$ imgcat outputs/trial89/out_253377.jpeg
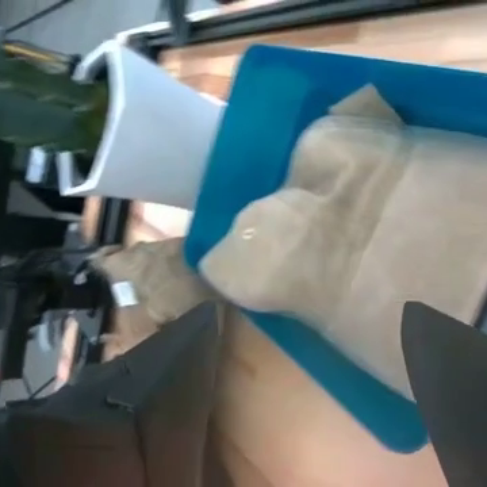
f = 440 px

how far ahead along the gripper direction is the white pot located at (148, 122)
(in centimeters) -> 27.1 cm.
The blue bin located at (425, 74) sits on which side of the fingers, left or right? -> Right.
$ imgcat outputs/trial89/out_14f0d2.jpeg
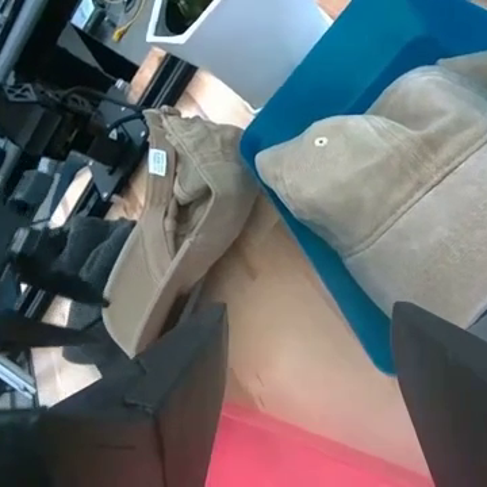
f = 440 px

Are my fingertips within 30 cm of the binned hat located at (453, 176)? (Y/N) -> Y.
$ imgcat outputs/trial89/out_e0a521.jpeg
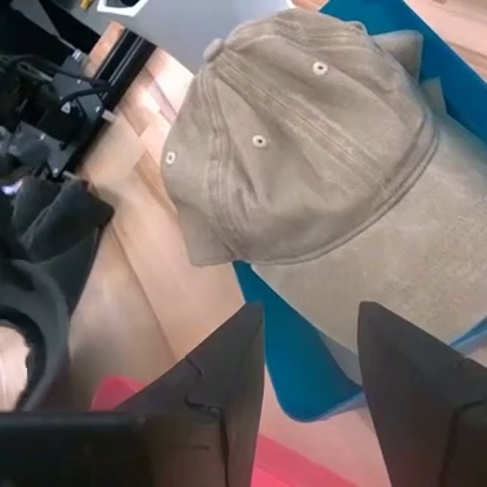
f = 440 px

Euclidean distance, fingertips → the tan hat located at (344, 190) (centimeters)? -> 13.4 cm.
